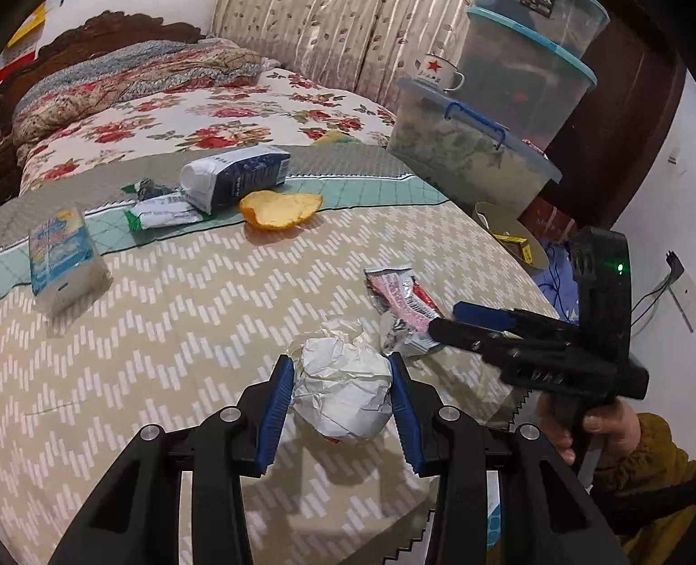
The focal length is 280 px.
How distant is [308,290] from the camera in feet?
0.729

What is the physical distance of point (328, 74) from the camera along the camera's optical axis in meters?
1.248

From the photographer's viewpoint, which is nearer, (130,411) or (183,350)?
(130,411)

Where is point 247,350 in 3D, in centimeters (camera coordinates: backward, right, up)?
(-17.0, -6.6, -4.4)

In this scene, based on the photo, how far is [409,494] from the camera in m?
0.132

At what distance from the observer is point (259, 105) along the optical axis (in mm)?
842

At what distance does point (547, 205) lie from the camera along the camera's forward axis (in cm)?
104.8

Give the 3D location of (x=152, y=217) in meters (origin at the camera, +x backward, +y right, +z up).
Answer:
(-0.200, -0.175, 0.061)

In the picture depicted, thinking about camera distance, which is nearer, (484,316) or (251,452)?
(251,452)

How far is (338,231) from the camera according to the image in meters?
0.293

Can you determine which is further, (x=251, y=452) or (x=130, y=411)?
(x=130, y=411)

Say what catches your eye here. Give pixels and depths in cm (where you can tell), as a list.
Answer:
- crumpled white paper ball [343, 390]: 9.5 cm
- enamel mug [440, 72]: 50.6 cm
- cardboard tub [515, 237]
- green-white wrapper [162, 214]: 21.0 cm
- dark milk carton [237, 174]: 24.4 cm
- blue tissue pack [63, 259]

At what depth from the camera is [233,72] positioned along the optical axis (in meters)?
1.019

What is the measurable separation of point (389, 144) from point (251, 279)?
0.655 metres

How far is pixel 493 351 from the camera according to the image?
0.467ft

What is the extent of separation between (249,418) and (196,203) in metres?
0.242

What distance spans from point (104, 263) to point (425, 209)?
0.422 metres

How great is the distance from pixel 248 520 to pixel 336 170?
44.6 cm
